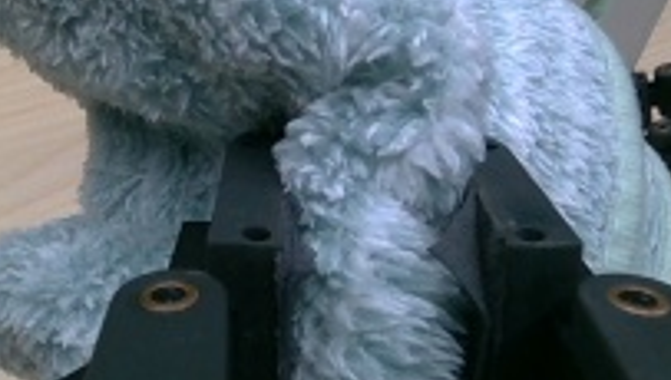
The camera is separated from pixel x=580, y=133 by 0.106 m.
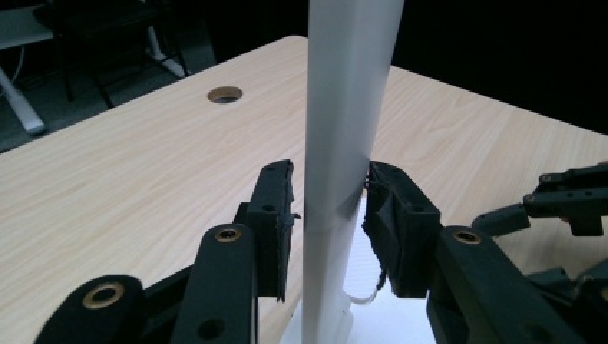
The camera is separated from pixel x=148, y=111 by 0.404 m.
